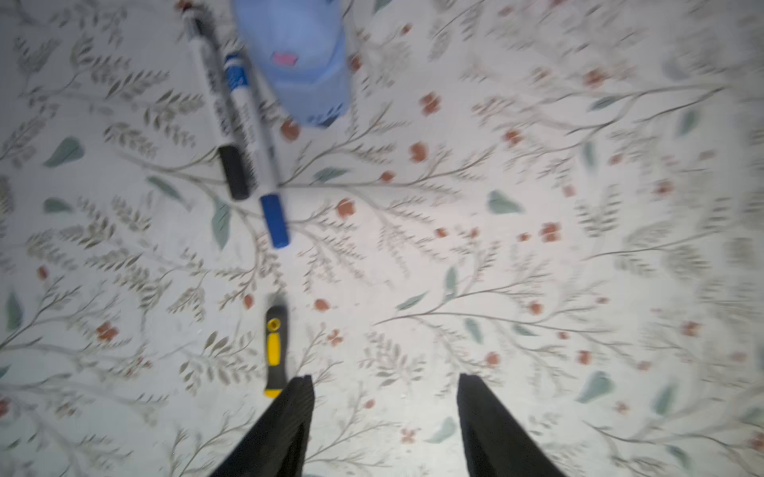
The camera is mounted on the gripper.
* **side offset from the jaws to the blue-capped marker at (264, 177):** Left 86 mm
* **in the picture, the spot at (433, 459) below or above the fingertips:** Below
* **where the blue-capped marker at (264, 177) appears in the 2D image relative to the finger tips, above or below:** Above
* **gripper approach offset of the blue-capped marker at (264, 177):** 133 mm
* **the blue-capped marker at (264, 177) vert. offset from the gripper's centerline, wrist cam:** Up 36 mm
